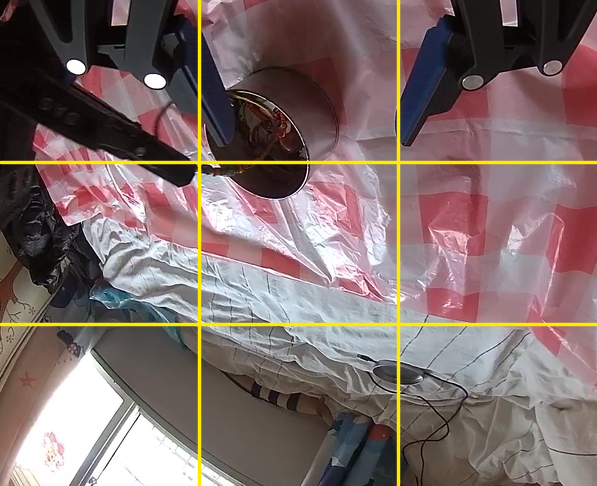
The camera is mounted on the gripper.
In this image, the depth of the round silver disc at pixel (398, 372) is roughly 50.3 centimeters.
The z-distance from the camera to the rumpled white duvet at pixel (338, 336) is 50.2 centimeters.
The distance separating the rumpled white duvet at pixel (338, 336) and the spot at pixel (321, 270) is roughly 19.5 centimeters.
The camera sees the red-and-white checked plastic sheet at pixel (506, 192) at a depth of 16.6 centimeters.
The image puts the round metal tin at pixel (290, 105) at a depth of 18.0 centimeters.
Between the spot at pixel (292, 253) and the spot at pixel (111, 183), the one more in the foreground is the spot at pixel (292, 253).
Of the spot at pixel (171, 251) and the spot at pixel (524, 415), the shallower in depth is the spot at pixel (524, 415).
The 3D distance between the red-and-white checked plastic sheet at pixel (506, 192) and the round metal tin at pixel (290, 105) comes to 16.1 centimeters.
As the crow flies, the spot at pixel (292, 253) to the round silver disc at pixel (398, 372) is 33.1 centimeters.
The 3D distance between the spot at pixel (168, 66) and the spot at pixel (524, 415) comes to 63.7 centimeters.
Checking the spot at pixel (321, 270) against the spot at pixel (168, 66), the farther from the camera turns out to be the spot at pixel (321, 270).
